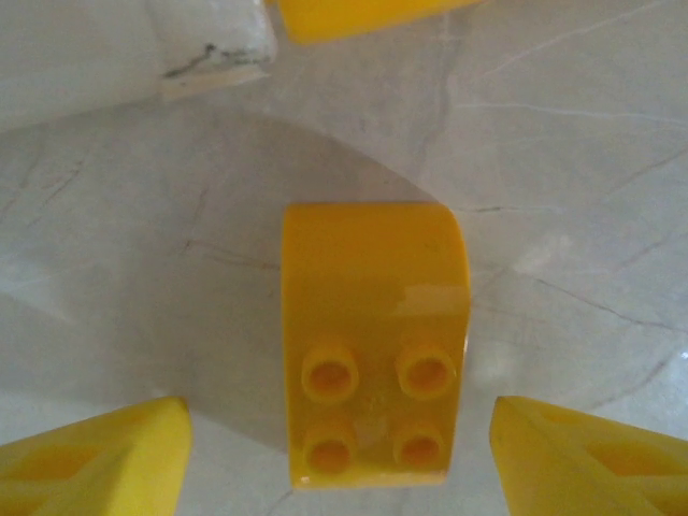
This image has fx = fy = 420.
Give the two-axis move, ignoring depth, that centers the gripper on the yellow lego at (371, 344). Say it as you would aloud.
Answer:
Zero centimetres to the right; three centimetres up
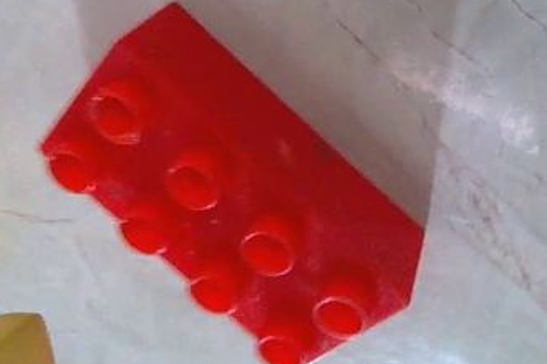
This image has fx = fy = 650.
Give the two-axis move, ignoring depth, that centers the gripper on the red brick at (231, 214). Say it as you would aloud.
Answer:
One centimetre to the left; one centimetre up
